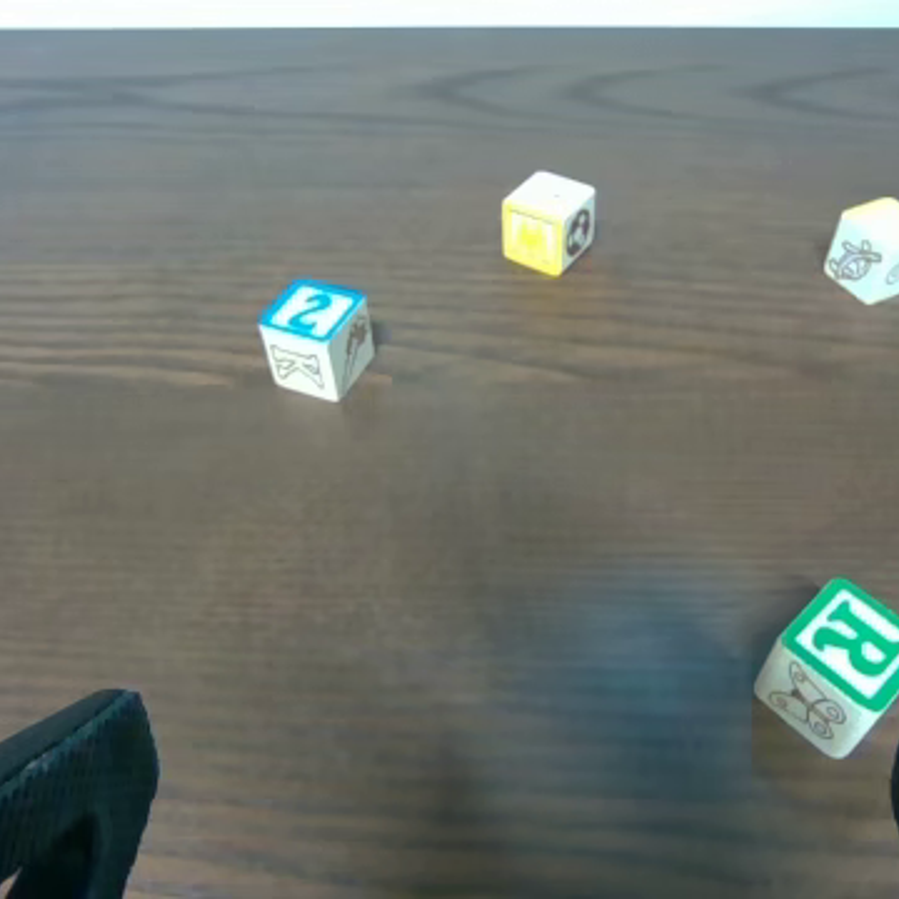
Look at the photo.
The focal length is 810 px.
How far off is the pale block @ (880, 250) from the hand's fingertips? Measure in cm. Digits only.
30.2
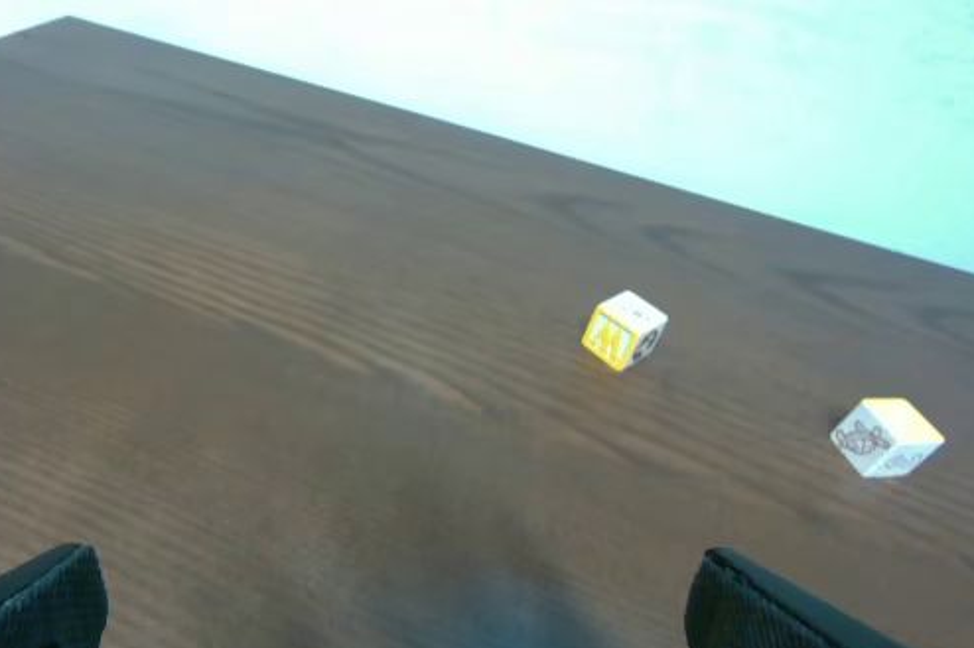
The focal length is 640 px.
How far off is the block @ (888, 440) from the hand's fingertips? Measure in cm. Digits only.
33.7
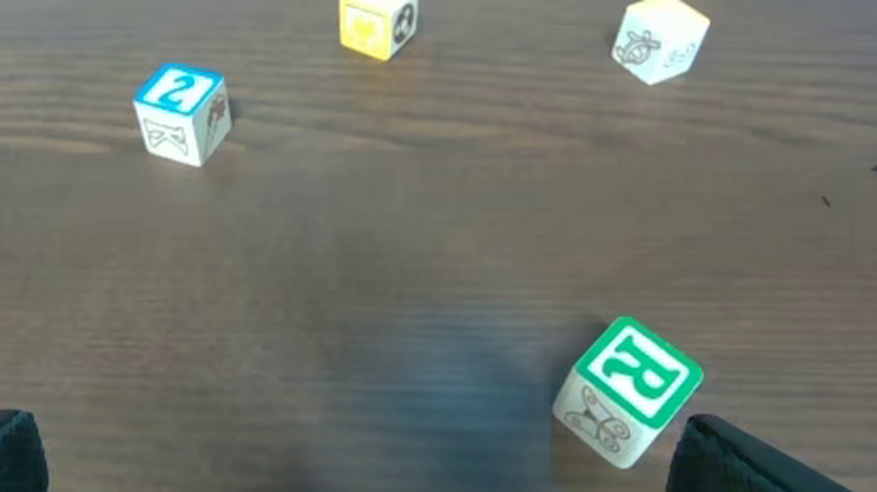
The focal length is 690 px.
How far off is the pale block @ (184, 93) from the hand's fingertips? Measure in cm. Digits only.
22.2
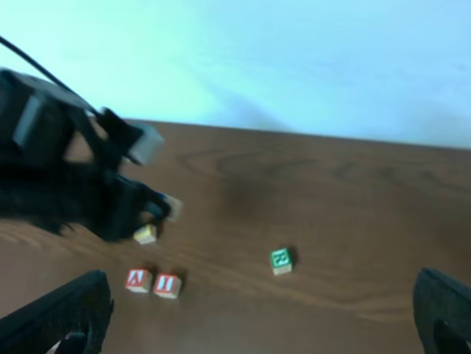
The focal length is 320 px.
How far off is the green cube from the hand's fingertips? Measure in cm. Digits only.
43.6
